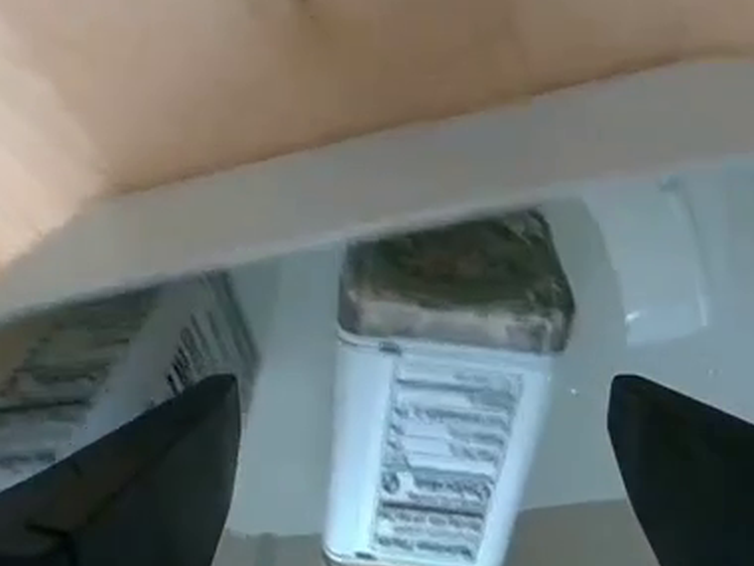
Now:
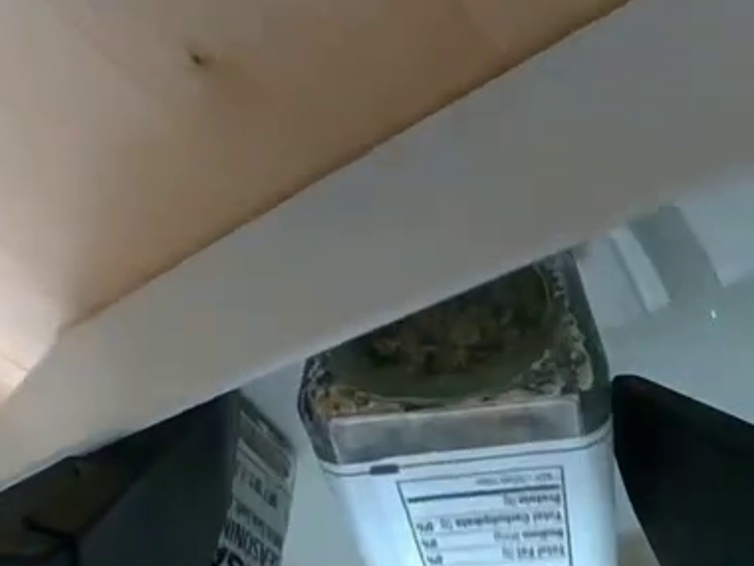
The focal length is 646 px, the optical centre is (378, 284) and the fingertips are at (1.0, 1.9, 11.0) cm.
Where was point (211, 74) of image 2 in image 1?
[306, 11]
